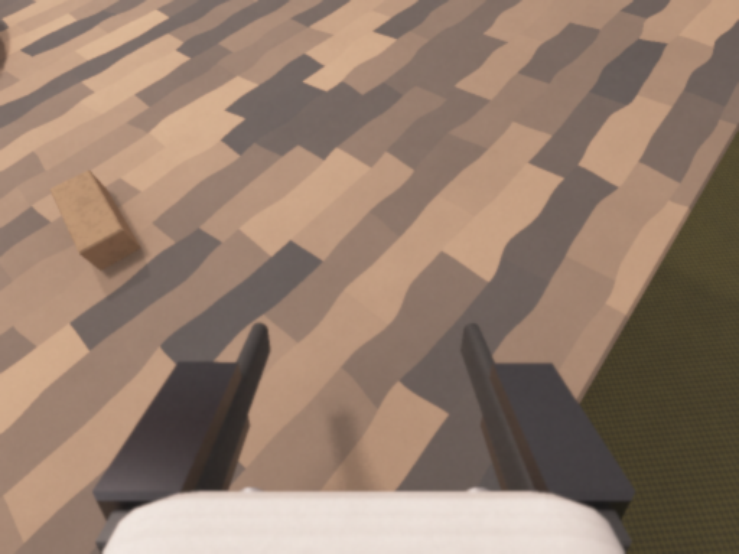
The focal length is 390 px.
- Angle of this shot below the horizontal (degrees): 59
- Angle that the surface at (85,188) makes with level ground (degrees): 0
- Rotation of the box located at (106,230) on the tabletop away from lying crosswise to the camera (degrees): 52
